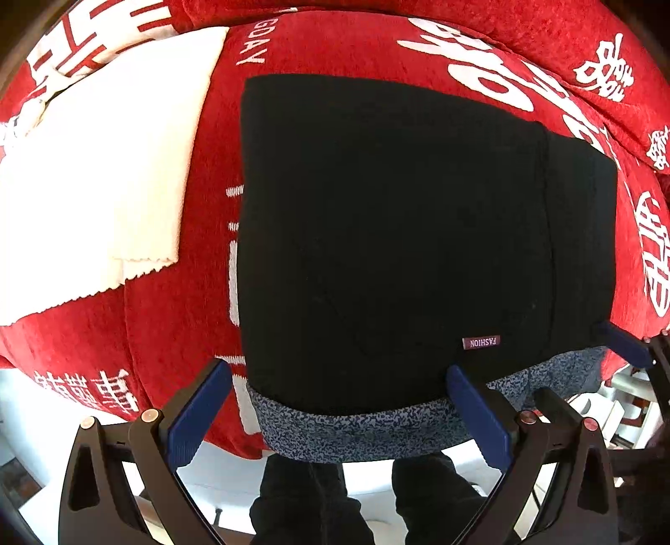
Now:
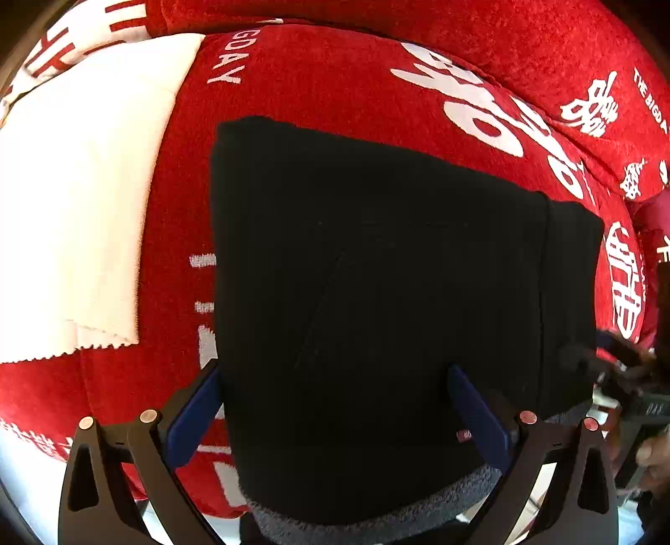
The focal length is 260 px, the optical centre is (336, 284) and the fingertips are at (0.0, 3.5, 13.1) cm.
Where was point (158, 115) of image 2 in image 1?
[197, 91]
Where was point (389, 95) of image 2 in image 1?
[396, 62]
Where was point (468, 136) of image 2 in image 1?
[472, 91]
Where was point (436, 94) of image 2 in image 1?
[441, 59]
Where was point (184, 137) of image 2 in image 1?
[220, 106]
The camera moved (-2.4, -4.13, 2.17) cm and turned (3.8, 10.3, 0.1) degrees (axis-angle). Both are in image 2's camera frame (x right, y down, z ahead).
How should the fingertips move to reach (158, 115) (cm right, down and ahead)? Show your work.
Same point in image 1: (197, 91)
Lens distortion: too large to triangulate
Estimated depth ≈ 14.0 cm
Right of the camera ≈ -14.6 cm
Down from the camera ≈ -13.9 cm
Offset = (right, down, depth) - fingertips = (-14.6, -13.9, 14.0) - (0.0, 3.5, 13.1) = (-14.6, -17.4, 0.9) cm
If I closed now, would that point be between the fingertips? no
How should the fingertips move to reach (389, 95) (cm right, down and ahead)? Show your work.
Same point in image 1: (396, 62)
Lens distortion: too large to triangulate
Estimated depth ≈ 18.6 cm
Right of the camera ≈ 4.9 cm
Down from the camera ≈ -17.2 cm
Offset = (right, down, depth) - fingertips = (4.9, -17.2, 18.6) - (0.0, 3.5, 13.1) = (4.9, -20.7, 5.5) cm
If I closed now, would that point be between the fingertips? no
